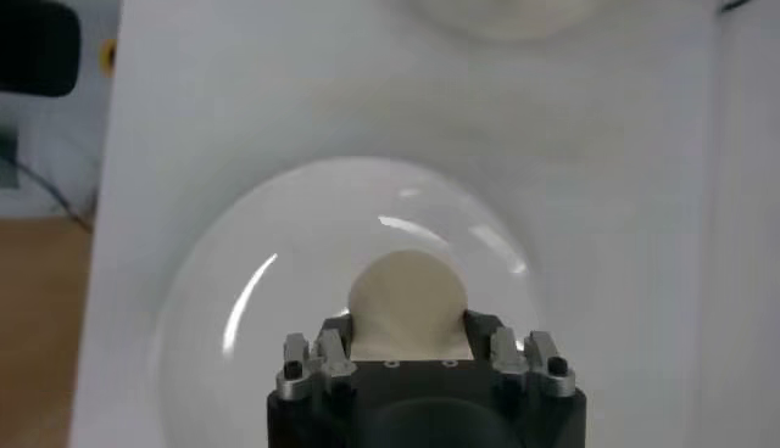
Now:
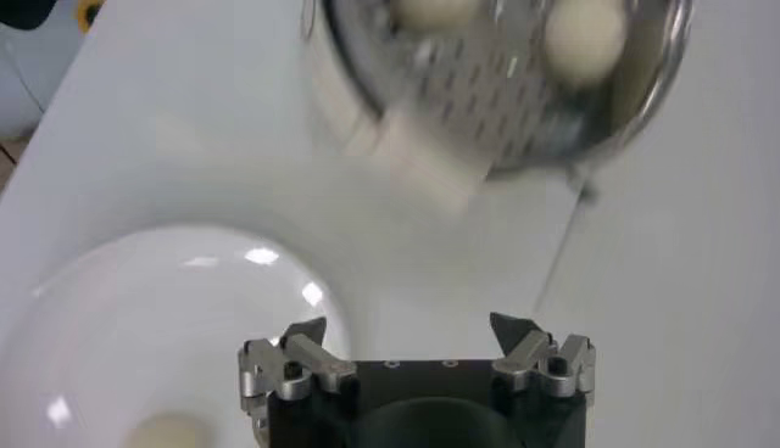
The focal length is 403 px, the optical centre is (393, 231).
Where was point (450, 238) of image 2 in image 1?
[592, 107]
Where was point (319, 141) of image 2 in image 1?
[411, 36]
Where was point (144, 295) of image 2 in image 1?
[282, 269]
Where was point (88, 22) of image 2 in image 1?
[111, 65]
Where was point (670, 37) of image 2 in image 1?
out of view
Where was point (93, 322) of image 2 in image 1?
[238, 315]
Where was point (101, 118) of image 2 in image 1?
[170, 80]
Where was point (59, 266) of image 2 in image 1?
[181, 262]
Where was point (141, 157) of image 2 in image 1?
[226, 112]
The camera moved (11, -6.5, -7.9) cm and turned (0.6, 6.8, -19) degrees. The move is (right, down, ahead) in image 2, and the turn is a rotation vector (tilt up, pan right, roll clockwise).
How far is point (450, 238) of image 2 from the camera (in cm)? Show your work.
Same point in image 1: (592, 107)
Lens distortion: small
Corrected for the turn = (592, 107) rotated by (-0.6, -6.8, 19) degrees = (562, 178)
Parallax in x = 562 - 450 = 112 px
Pixels from centre = 562 - 393 = 169 px
Depth = (focal length * move right - pixels from centre * move ahead) / parallax = (403 * 11 - 169 * (-7.9)) / 112 = (4433 - (-1335.1)) / 112 = 5768.1 / 112 = 51.5 cm
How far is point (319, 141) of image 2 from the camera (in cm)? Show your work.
Same point in image 1: (411, 36)
Lens distortion: small
Corrected for the turn = (411, 36) rotated by (-0.6, -6.8, 19) degrees = (425, 51)
Parallax in x = 425 - 319 = 106 px
Pixels from centre = 425 - 393 = 32 px
Depth = (focal length * move right - pixels from centre * move ahead) / parallax = (403 * 11 - 32 * (-7.9)) / 106 = (4433 - (-252.8)) / 106 = 4685.8 / 106 = 44.2 cm
